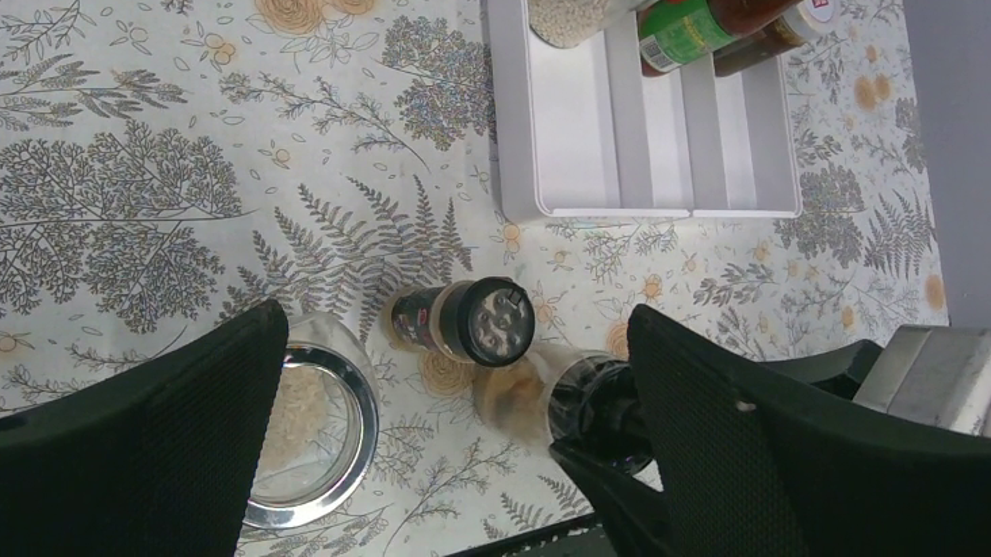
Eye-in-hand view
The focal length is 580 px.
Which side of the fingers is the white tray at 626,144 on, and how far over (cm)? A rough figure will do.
right by 12 centimetres
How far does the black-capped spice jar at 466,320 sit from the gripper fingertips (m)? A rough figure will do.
0.11 metres
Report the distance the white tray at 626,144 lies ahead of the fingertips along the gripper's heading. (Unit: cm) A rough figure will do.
25 centimetres
